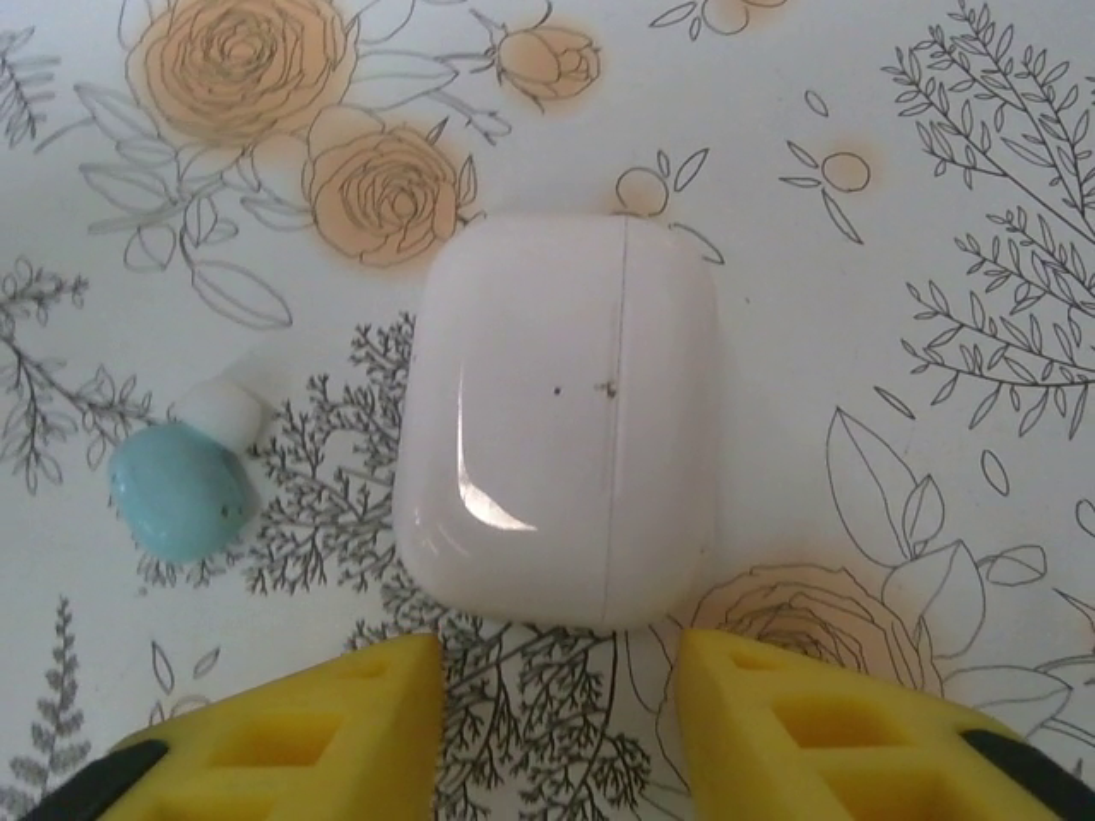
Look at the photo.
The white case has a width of 4.6 cm.
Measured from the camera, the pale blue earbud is 9.4 cm away.
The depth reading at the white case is 8.9 cm.
